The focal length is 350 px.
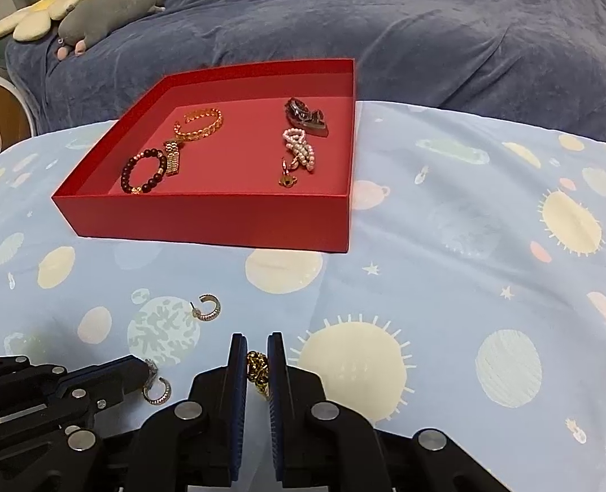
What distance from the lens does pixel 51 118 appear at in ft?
3.087

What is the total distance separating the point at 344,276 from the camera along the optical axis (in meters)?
0.221

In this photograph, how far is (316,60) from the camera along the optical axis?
0.355 meters

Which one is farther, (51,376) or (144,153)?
(144,153)

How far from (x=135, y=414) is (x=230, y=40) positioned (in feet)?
2.784

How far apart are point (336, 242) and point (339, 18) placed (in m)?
0.709

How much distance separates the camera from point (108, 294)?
0.226 meters

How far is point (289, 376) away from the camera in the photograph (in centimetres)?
9.4

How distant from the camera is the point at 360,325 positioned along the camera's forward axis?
198 mm

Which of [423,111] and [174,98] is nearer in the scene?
[423,111]

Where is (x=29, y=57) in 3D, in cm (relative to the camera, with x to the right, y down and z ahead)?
(-94.5, -69.7, 81.7)

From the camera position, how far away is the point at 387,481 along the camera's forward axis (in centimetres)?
5.4

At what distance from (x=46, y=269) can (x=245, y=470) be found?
0.802ft

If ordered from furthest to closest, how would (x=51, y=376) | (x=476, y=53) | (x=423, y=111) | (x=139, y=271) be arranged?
(x=476, y=53) → (x=423, y=111) → (x=139, y=271) → (x=51, y=376)

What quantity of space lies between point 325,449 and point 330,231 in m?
0.159

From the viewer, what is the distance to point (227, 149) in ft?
1.091

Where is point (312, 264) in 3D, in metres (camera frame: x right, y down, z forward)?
(0.006, 0.012, 0.229)

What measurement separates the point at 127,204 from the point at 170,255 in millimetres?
50

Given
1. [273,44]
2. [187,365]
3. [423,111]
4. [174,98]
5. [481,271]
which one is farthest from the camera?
[273,44]

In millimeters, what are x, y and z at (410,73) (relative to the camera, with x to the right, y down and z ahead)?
(254, -389, 697)

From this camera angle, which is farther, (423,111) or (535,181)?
(423,111)

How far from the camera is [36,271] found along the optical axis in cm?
24.8

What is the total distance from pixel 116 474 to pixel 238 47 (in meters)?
0.889
